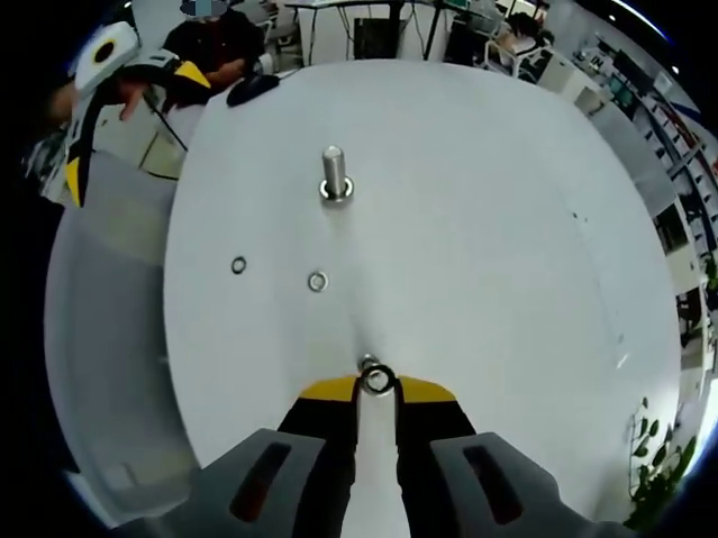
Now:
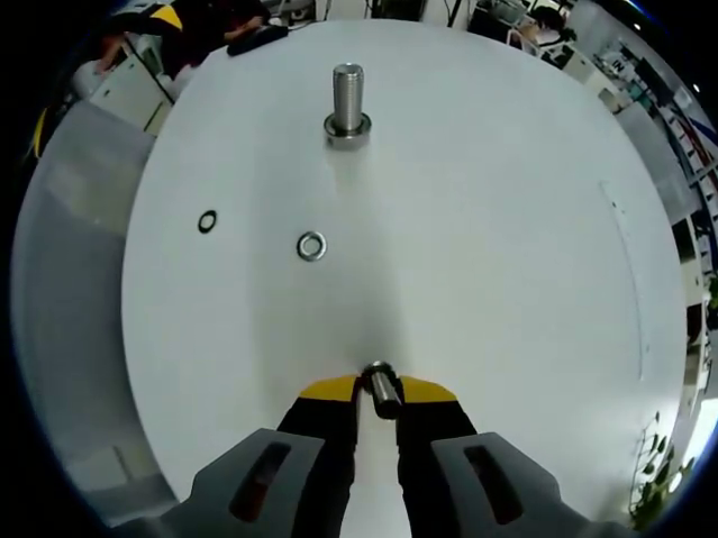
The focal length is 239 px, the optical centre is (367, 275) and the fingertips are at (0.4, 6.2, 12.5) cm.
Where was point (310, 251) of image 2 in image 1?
[317, 285]
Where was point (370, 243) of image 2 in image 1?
[358, 277]
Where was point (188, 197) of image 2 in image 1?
[216, 243]
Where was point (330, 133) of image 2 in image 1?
[324, 195]
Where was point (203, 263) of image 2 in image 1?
[238, 297]
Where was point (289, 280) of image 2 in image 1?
[303, 306]
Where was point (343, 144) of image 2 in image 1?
[334, 204]
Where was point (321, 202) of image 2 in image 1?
[320, 247]
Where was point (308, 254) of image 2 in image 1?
[316, 288]
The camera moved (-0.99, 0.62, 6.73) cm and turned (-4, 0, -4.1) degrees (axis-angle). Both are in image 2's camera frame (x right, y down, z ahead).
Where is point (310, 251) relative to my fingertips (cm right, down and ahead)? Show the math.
Match in image 1: (317, 285)
Lens distortion: small
Without the rotation = (317, 285) rotated by (4, 0, 4.1) degrees = (317, 265)
Shift in y = 265 - 251 = 14 px
Pixels from centre = 265 - 275 = -10 px
Depth = (focal length × move down - pixels from centre × move ahead) / shift = (239 × 0.62 - (-10) × 6.73) / 14 = (148.18 - (-67.3)) / 14 = 215.48 / 14 = 15.4 cm
Right of the camera = (x - centre x) × depth / focal length = (310 - 367) × 15.4 / 239 = -3.7 cm
Down from the camera = (y - centre y) × depth / focal length = (251 - 275) × 15.4 / 239 = -1.5 cm
Offset = (right, down, depth) - fingertips = (-3.7, -1.5, 15.4) - (0.4, 6.2, 12.5) = (-4.1, -7.7, 2.9) cm
Between the fingers? no
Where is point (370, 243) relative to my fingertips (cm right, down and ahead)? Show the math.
Match in image 1: (358, 277)
Lens distortion: small
Without the rotation = (358, 277) rotated by (4, 0, 4.1) degrees = (358, 260)
Shift in y = 260 - 243 = 17 px
Pixels from centre = 260 - 275 = -15 px
Depth = (focal length × move down - pixels from centre × move ahead) / shift = (239 × 0.62 - (-15) × 6.73) / 17 = (148.18 - (-100.95)) / 17 = 249.13 / 17 = 14.7 cm
Right of the camera = (x - centre x) × depth / focal length = (370 - 367) × 14.7 / 239 = 0.2 cm
Down from the camera = (y - centre y) × depth / focal length = (243 - 275) × 14.7 / 239 = -2.0 cm
Offset = (right, down, depth) - fingertips = (0.2, -2.0, 14.7) - (0.4, 6.2, 12.5) = (-0.2, -8.2, 2.2) cm
Between the fingers? no
